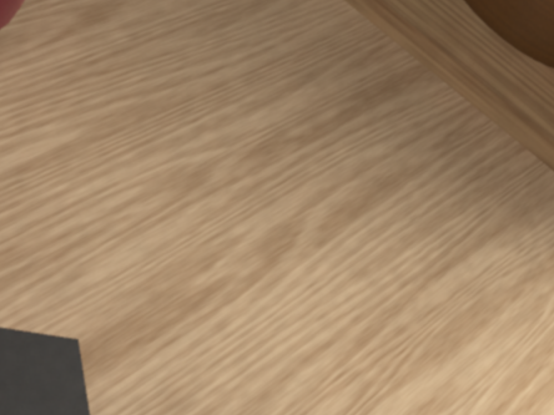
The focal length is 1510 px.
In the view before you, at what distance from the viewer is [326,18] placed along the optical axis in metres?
0.581

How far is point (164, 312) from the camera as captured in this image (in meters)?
0.433

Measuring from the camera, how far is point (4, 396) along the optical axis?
13.54 inches

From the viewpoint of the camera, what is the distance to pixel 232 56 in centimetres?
53.1

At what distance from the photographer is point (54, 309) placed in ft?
1.348

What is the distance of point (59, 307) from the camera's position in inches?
16.24

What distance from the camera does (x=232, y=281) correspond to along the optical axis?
1.501ft
